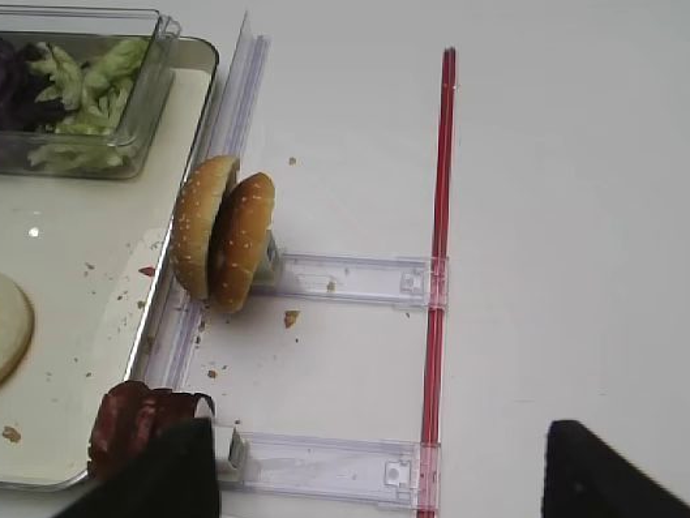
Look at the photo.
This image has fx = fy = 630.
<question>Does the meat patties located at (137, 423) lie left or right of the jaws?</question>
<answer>Left.</answer>
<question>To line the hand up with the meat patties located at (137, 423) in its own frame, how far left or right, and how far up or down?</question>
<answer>Left by 5.0 inches and down by 4.4 inches.</answer>
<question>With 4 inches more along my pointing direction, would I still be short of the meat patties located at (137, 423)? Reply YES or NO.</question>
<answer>YES.</answer>
